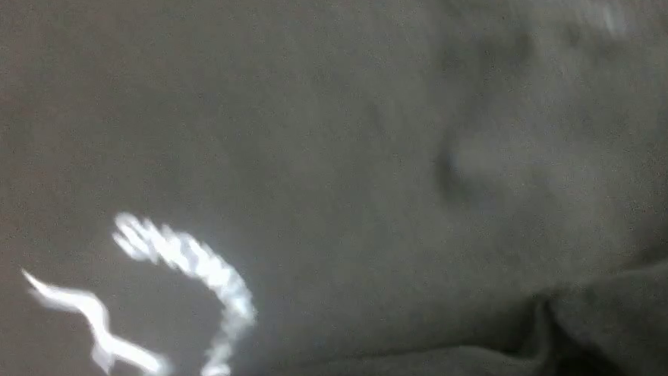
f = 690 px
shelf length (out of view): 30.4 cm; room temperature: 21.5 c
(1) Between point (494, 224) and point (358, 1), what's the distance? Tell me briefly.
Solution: Approximately 6 centimetres.
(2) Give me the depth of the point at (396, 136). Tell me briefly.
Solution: The camera is 15 centimetres from the point at (396, 136).
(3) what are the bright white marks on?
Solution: a dark grey surface that looks like fabric
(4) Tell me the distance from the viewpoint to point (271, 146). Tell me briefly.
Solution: 15 centimetres or so.
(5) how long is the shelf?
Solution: 30.4 cm
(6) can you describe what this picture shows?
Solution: it's a blurry close-up of dark grey, cloth-like material with some folds at the lower right and two bright white squiggly marks at the lower left.
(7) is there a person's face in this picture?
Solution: no, there isn't
